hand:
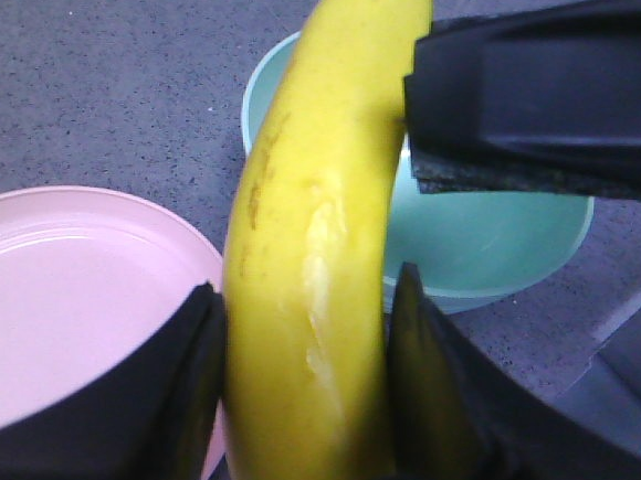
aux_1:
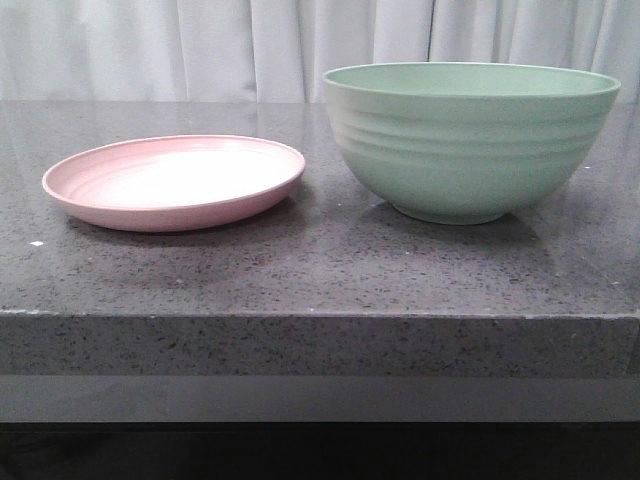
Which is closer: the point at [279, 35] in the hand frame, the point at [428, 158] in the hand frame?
It looks like the point at [428, 158] in the hand frame is nearer.
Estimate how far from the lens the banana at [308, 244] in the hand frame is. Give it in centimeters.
It's 10.8 centimetres away.
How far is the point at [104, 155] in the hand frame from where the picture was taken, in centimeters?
Somewhere near 36.5 centimetres.
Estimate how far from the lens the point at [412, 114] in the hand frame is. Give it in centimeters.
About 10.7 centimetres.
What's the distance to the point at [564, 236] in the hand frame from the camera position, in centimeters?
Its depth is about 28.2 centimetres.
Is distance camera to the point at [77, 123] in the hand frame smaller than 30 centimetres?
No.
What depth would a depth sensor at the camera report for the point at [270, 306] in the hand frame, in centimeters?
The point at [270, 306] in the hand frame sits about 10.8 centimetres away.
